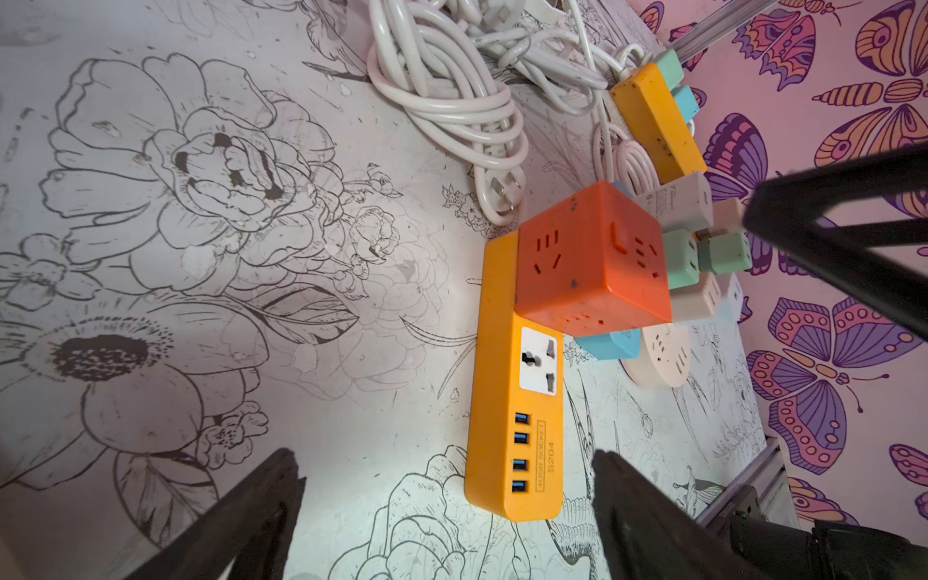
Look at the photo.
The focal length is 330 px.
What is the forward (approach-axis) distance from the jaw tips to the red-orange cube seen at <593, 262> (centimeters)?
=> 8.0 centimeters
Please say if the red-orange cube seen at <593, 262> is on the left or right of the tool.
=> right
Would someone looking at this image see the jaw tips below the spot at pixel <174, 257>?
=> yes
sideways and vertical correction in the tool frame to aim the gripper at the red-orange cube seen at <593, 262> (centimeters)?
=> right: 6.9 centimeters / up: 2.7 centimeters
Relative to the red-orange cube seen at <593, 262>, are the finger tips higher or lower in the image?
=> lower
